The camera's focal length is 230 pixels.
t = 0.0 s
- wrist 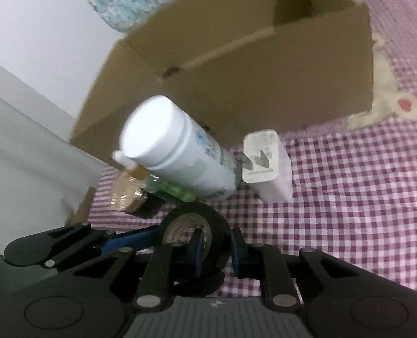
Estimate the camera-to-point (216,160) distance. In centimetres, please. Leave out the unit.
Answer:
18.1
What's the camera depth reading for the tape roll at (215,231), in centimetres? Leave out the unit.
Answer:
13.7
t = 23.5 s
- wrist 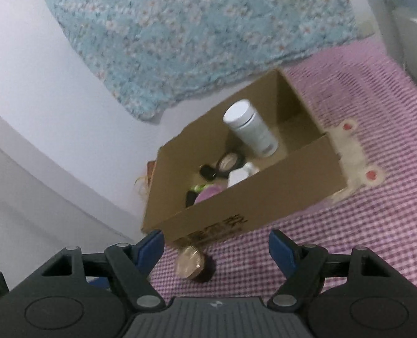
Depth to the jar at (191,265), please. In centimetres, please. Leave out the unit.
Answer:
33.2
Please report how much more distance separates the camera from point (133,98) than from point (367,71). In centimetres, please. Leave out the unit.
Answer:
80.5
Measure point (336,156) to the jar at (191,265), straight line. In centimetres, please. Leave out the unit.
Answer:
25.3
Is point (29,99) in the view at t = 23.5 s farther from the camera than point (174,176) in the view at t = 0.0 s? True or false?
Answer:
True
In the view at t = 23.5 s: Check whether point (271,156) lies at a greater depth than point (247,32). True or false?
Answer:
False
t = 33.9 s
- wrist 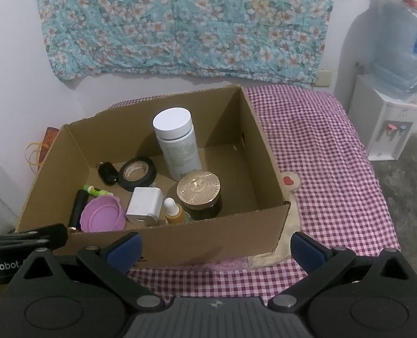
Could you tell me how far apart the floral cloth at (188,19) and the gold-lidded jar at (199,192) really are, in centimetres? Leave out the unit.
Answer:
75.1
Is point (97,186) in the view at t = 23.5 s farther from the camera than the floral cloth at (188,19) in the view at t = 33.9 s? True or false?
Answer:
True
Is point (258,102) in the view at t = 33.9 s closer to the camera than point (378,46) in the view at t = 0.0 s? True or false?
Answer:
False
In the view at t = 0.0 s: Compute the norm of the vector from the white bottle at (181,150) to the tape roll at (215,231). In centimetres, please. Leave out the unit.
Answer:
5.6
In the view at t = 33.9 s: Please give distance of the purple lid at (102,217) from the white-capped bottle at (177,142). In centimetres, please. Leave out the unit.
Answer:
15.9
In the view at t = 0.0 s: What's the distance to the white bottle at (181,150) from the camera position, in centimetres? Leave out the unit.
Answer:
15.1
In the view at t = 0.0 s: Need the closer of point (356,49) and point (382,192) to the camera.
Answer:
point (356,49)
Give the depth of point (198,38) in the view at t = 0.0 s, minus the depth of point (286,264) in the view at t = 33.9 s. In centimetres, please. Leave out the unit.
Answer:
7.6
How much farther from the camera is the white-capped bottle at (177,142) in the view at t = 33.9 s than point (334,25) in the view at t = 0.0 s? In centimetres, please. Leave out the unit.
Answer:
18.2
